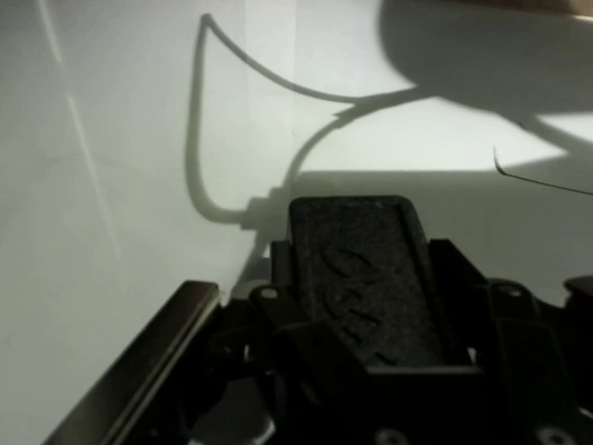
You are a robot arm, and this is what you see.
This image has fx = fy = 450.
Q1. Tell me: the spot at (120,301) or the dark grey block at (365,279), which is nearer the camera?
(1) the dark grey block at (365,279)
(2) the spot at (120,301)
A1. 1

Q2. For the spot at (9,293) and the spot at (45,28), whose distance to the camera is larger?
(1) the spot at (45,28)
(2) the spot at (9,293)
A2. 1

Q3. Need to know if the spot at (124,413) is further from the camera than the spot at (410,230).
(1) No
(2) Yes
A3. 1

Q4. What's the camera's distance to the spot at (462,163)?
(1) 26.8 cm
(2) 57.1 cm
A4. 1

Q5. What is the distance between the camera and the spot at (508,273)?
(1) 21.0 cm
(2) 9.2 cm
(3) 6.1 cm
(4) 13.9 cm
A5. 1

